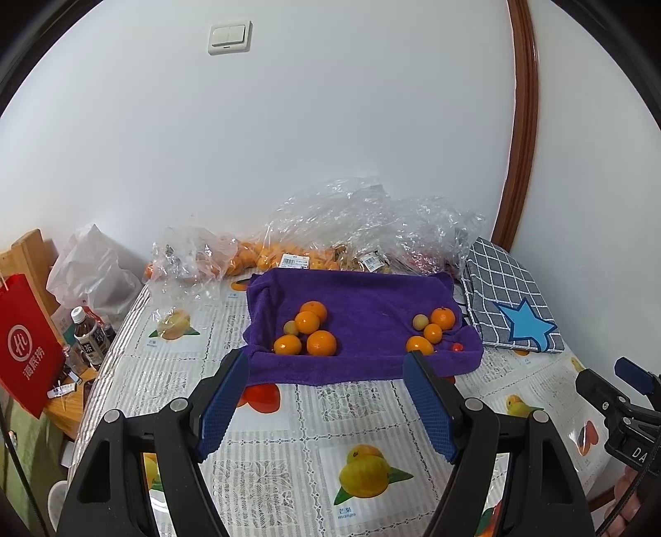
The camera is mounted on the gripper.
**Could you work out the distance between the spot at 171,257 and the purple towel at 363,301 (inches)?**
roughly 14.1 inches

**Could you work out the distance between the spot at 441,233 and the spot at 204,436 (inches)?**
roughly 20.6 inches

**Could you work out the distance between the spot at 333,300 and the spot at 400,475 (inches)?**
roughly 11.9 inches

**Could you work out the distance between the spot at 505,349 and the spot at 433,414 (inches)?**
roughly 16.1 inches

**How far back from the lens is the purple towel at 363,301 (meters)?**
About 0.449 meters from the camera.

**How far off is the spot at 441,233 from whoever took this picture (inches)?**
Depth: 18.9 inches.

